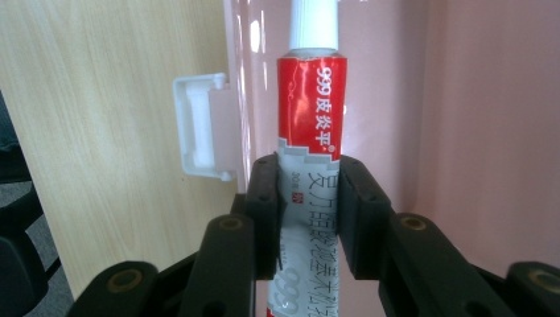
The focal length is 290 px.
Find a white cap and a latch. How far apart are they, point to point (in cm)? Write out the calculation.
White cap: at (315, 23), depth ≈ 6.4 cm
Latch: at (201, 124), depth ≈ 13.4 cm
Offset across the image ≈ 4.7 cm
Depth offset = 13.4 - 6.4 = 7.0 cm
Total distance = √(offset across the image² + depth offset²) = √(4.7² + 7.0²) = 8.4 cm
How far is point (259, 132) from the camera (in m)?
0.242
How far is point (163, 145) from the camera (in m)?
0.239
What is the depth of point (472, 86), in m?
0.185
